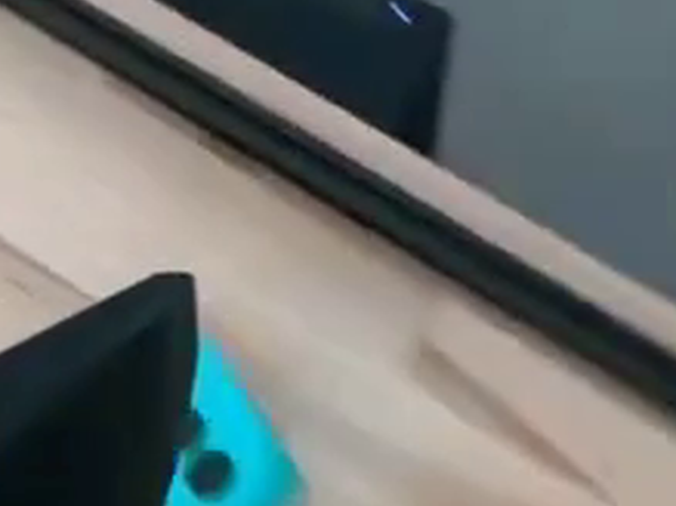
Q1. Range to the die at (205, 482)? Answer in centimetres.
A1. That's 36.2 cm.

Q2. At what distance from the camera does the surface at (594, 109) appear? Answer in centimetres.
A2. Around 136.7 cm.

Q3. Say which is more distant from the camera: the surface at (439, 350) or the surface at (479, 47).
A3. The surface at (479, 47), by depth.

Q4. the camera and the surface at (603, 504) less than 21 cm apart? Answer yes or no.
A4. No.

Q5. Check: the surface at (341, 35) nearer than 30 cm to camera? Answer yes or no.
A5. No.

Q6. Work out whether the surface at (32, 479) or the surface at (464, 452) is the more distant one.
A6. The more distant is the surface at (464, 452).

